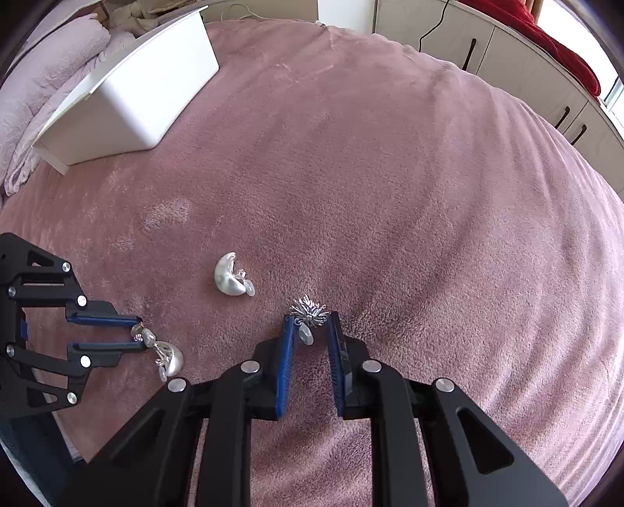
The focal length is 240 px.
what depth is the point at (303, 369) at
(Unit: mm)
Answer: 115 mm.
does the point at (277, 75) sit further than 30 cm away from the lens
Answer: No.
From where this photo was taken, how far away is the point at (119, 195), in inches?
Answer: 6.4 in.
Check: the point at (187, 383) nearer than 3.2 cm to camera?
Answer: No.
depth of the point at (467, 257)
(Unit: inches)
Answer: 4.7 in.
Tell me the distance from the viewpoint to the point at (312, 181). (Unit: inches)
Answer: 5.7 in.
